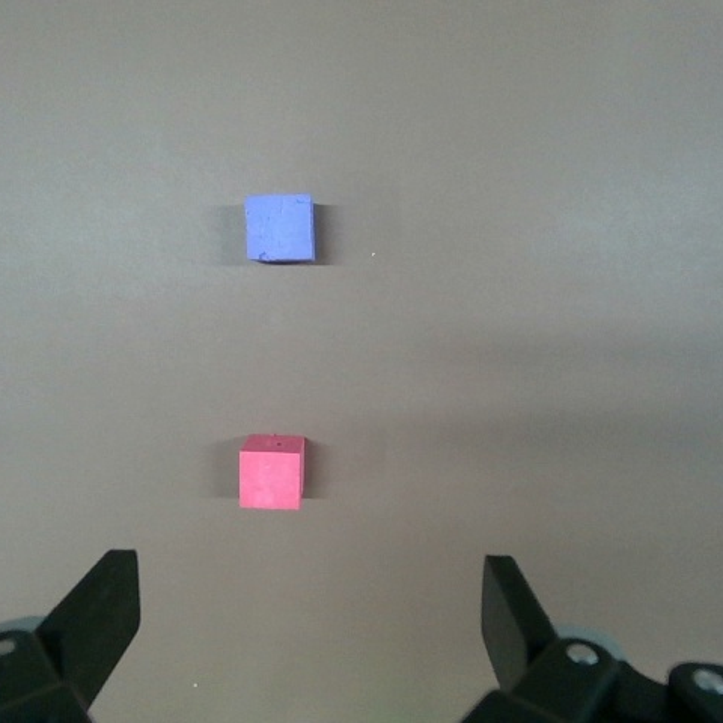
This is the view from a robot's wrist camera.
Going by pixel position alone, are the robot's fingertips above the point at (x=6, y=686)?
yes

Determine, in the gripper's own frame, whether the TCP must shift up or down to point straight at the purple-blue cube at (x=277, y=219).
up

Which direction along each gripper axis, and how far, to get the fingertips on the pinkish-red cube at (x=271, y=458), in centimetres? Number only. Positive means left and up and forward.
6.5, -6.3, 40.7

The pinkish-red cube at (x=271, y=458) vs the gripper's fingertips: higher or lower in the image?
higher

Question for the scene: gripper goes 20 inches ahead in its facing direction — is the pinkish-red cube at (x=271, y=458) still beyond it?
no

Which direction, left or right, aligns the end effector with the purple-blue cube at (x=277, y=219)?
left

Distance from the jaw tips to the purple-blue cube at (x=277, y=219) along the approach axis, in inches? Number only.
15.4

